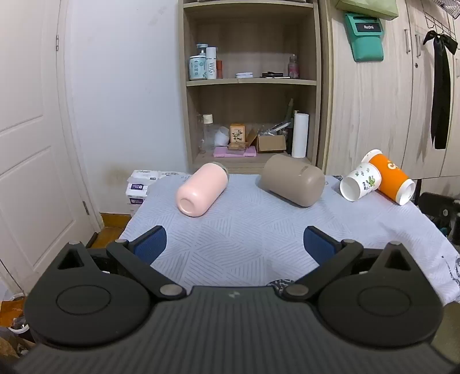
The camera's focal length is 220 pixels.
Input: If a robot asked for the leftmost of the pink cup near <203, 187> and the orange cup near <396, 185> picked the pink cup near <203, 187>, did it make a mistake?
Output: no
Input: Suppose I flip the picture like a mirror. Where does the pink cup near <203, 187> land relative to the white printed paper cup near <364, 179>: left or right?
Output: right
